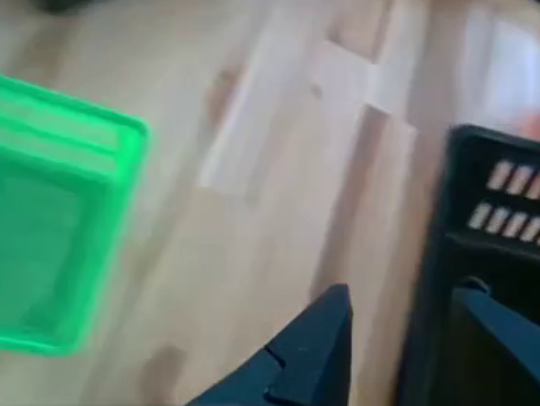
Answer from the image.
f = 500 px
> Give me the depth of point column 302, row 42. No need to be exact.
Maybe 0.37 metres.
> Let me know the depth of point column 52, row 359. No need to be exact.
Around 0.26 metres.
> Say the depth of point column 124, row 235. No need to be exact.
Close to 0.29 metres.
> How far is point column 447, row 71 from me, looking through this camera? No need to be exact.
Somewhere near 0.40 metres.
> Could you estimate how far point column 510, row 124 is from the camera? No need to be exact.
Looks like 0.40 metres.
